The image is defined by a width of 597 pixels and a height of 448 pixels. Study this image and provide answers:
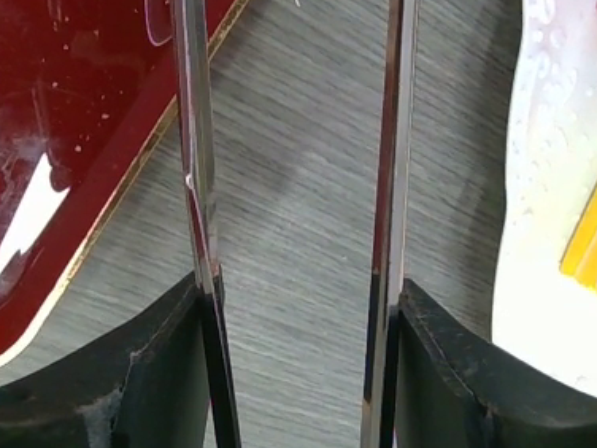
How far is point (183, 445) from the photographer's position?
0.109 metres

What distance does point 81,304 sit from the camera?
0.189 metres

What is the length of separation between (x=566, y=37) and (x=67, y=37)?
150 millimetres

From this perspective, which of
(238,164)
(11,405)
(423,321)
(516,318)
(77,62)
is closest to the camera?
(11,405)

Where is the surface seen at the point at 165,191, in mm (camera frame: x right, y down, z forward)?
(-39, -10, 185)

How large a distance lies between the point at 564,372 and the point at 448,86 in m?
0.118

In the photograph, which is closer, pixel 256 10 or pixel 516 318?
pixel 256 10

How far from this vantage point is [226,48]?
177 millimetres

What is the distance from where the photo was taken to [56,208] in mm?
176

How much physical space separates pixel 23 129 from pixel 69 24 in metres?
0.031

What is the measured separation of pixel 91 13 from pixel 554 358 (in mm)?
196

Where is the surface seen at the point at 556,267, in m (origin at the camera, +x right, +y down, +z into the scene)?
(0.094, 0.016, 0.224)

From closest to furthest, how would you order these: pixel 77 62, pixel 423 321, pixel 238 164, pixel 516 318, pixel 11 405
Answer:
pixel 11 405, pixel 423 321, pixel 77 62, pixel 238 164, pixel 516 318

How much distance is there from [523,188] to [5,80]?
0.154 m

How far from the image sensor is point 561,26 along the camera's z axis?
19.2cm

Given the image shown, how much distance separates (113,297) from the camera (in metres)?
0.191

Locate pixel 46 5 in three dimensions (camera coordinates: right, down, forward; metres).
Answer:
(-0.065, -0.056, 0.160)

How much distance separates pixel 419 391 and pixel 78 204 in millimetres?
115

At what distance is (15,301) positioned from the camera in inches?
7.01

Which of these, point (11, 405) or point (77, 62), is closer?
point (11, 405)

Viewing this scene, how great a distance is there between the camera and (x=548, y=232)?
0.707ft

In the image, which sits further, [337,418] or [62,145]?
[337,418]

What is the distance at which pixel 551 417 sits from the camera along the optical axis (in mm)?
65
